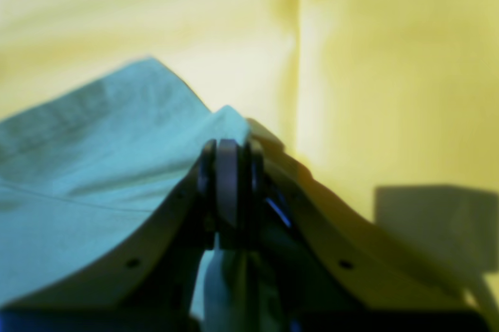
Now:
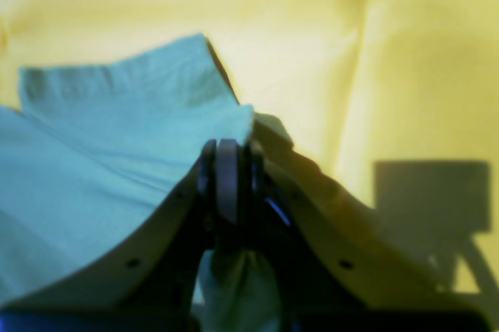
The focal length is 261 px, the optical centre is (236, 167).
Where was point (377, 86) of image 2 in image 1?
[320, 83]
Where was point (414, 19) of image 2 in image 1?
[343, 20]
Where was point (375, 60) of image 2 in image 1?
[314, 61]
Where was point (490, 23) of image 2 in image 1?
[412, 14]
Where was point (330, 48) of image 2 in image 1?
[271, 55]
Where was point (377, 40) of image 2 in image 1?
[313, 43]
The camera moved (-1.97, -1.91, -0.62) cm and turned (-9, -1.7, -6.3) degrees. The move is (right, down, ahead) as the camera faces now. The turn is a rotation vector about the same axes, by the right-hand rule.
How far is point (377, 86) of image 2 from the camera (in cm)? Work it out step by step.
In image 1: (320, 83)
Lens distortion: small
With the camera's turn undone = (320, 83) rotated by (9, 1.7, 6.3) degrees = (346, 45)
Shift in y = 45 - 86 = -41 px
Pixels from centre = 45 - 167 = -122 px
Depth = (focal length * move down - pixels from centre * move ahead) / shift = (261 * (-1.91) - (-122) * (-0.62)) / (-41) = (-498.51 - 75.64) / (-41) = -574.15 / (-41) = 14.0 cm
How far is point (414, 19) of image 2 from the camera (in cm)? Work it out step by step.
In image 1: (343, 20)
Lens distortion: small
With the camera's turn undone = (343, 20) rotated by (9, 1.7, 6.3) degrees = (384, -27)
Shift in y = -27 - 19 = -46 px
Pixels from centre = -27 - 167 = -194 px
Depth = (focal length * move down - pixels from centre * move ahead) / shift = (261 * (-1.91) - (-194) * (-0.62)) / (-46) = (-498.51 - 120.28) / (-46) = -618.79 / (-46) = 13.5 cm
